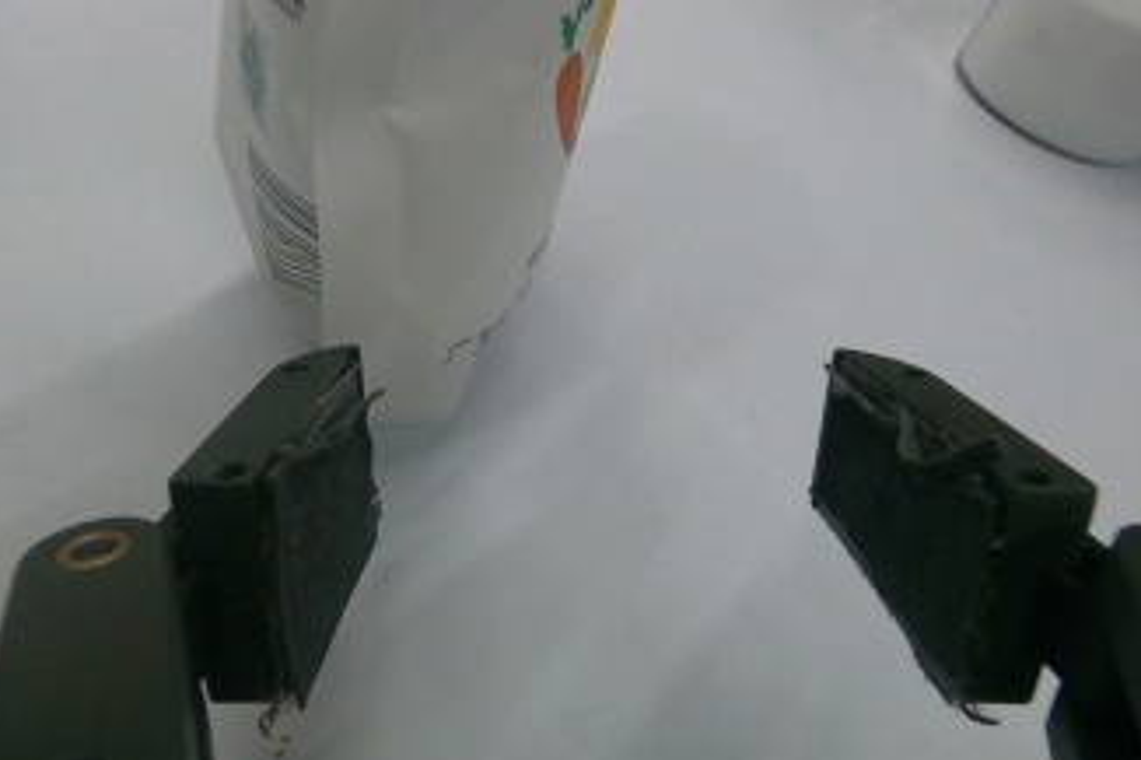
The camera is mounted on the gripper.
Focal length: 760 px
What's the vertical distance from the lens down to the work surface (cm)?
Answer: It's 11.4 cm up.
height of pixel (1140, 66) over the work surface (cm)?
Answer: It's 3.5 cm up.
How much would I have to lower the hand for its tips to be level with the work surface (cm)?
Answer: The tips are 2.9 cm up.
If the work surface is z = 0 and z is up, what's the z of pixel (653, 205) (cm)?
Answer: It's 0.0 cm up.
